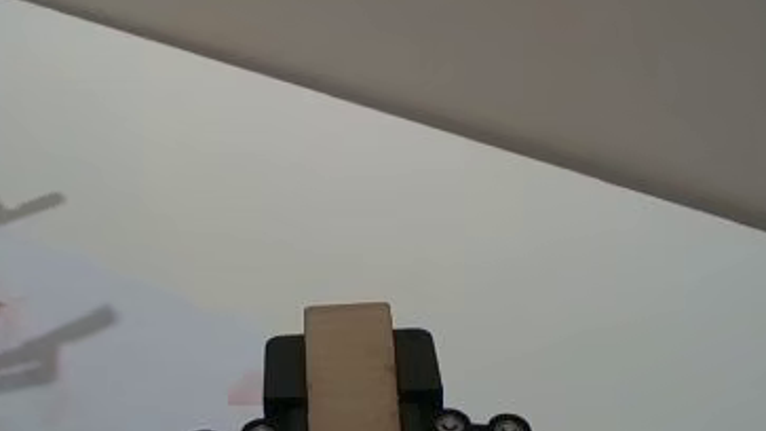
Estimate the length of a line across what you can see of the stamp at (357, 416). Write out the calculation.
Physical size ≈ 1.7 cm
Edges: (308, 419), (400, 414)
Size in the image = √((400 − 308)² + (419 − 414)²) = 92 px
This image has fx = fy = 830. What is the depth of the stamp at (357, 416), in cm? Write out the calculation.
Depth = focal length × physical size ÷ size in the image = 830 × 1.7 ÷ 92 = 15.3 cm
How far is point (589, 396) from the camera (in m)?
0.303
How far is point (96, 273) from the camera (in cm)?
36.3
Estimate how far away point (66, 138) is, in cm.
43.5
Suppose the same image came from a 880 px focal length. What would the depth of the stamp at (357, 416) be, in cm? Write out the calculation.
Depth = focal length × physical size ÷ size in the image = 880 × 1.7 ÷ 92 = 16.3 cm
